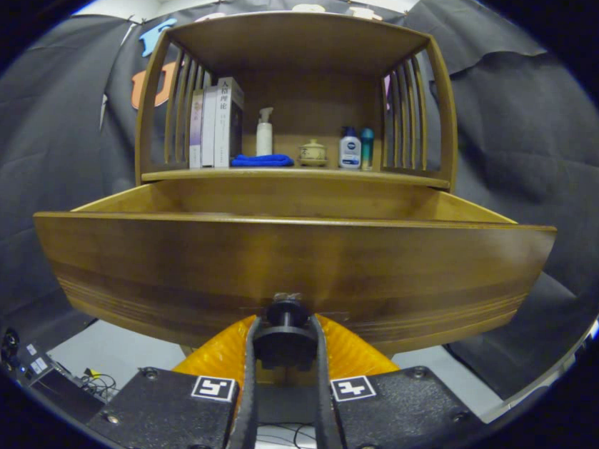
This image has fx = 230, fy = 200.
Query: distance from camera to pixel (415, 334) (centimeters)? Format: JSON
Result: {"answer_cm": 16.7}
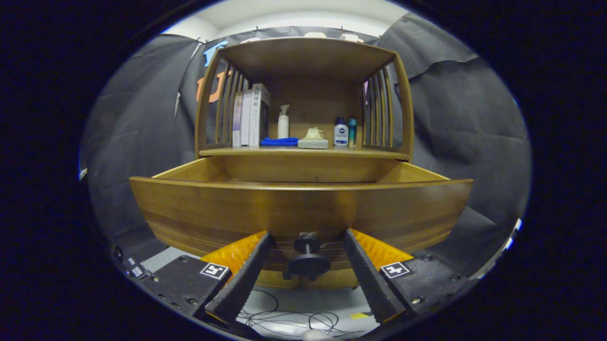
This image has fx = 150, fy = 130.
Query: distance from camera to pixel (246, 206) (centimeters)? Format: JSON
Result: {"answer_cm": 12.9}
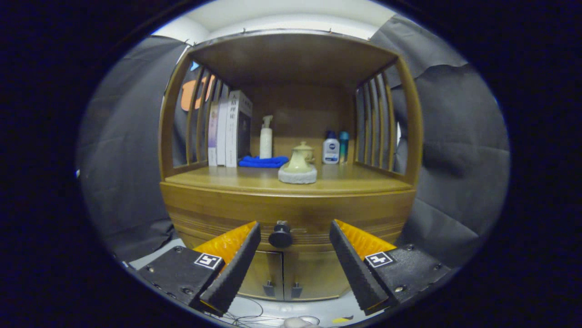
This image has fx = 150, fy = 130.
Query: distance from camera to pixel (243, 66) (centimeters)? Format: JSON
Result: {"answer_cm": 33.7}
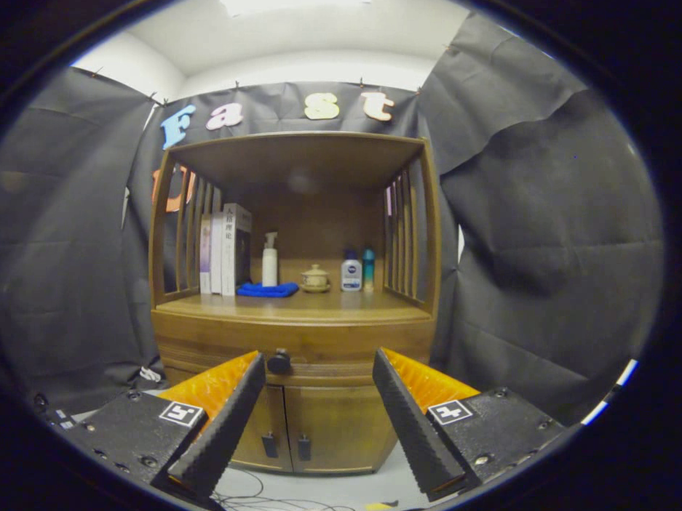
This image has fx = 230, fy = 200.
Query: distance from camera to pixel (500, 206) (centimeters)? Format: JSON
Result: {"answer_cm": 69.2}
